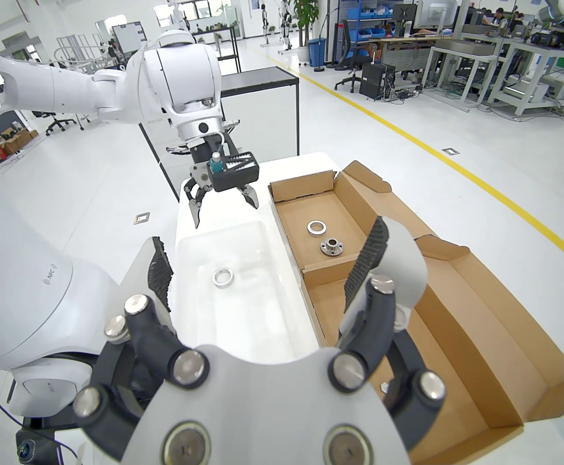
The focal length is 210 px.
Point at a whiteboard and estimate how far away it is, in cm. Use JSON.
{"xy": [130, 34], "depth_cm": 404.5}
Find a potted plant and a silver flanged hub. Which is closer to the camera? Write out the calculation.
Potted plant: pixel (306, 10), depth ≈ 436.5 cm
Silver flanged hub: pixel (332, 247), depth ≈ 52.0 cm
Comparison: 52.0 < 436.5
Closer: silver flanged hub
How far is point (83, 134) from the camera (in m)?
3.581
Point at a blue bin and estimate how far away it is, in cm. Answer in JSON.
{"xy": [316, 50], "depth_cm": 445.6}
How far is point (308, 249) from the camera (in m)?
0.539
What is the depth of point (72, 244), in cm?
165.4
